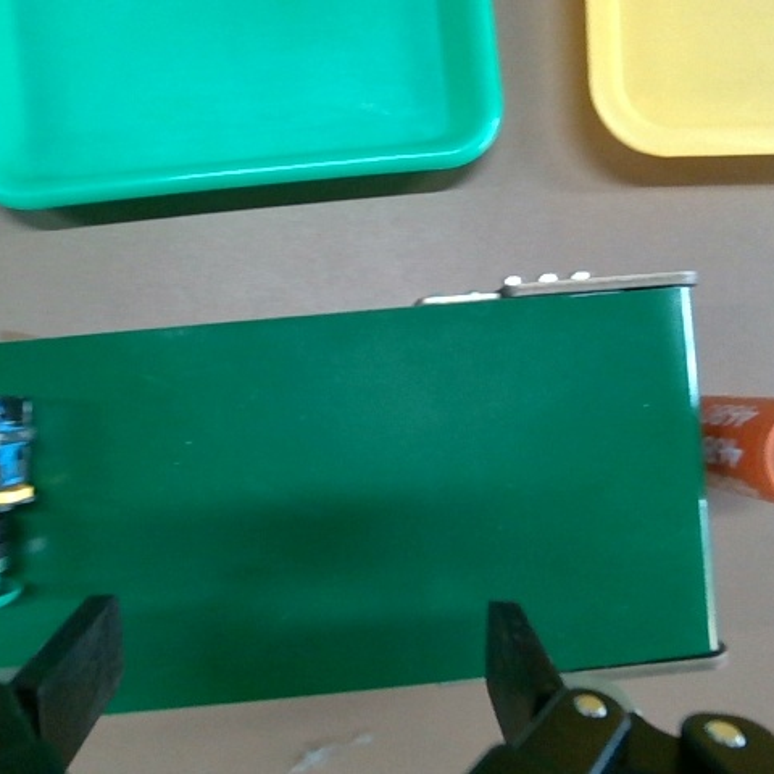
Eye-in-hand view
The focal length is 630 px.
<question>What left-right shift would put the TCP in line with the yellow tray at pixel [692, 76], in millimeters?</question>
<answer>187 millimeters to the right to line up with the yellow tray at pixel [692, 76].</answer>
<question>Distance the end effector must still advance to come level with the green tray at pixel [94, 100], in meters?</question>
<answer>0.170 meters along the approach axis.</answer>
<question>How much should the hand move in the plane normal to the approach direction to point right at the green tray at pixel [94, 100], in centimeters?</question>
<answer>Aligning the claw with the green tray at pixel [94, 100] in the tool frame takes 11.6 centimeters to the left and 18.6 centimeters up.</answer>
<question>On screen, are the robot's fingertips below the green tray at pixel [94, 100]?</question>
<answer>Yes.</answer>
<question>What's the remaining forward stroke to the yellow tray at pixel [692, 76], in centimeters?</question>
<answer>Roughly 17.4 centimeters.</answer>
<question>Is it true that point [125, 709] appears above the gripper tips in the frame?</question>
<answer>No.</answer>
